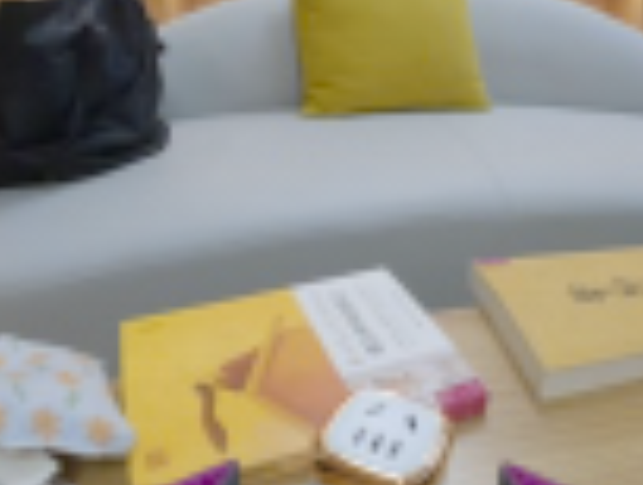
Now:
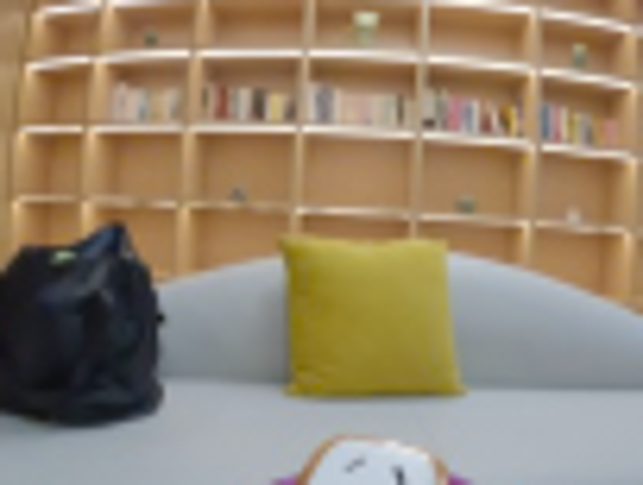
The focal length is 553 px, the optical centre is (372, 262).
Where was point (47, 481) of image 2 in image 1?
[50, 238]
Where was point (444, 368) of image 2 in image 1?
[469, 78]
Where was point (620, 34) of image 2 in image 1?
out of view
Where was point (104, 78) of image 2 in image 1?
out of view
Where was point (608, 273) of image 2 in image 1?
[618, 18]
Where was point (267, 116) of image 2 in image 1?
out of view
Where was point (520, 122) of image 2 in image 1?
out of view
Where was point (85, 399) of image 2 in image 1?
[85, 146]
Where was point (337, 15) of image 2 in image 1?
out of view
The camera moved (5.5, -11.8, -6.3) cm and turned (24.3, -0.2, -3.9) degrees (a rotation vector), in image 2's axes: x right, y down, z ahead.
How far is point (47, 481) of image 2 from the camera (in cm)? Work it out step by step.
Match in image 1: (50, 238)
Lens distortion: too large to triangulate
Depth by eye ~ 65.6 cm
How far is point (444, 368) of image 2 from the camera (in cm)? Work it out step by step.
Match in image 1: (469, 78)
Lens distortion: too large to triangulate
Depth by eye ~ 124.7 cm
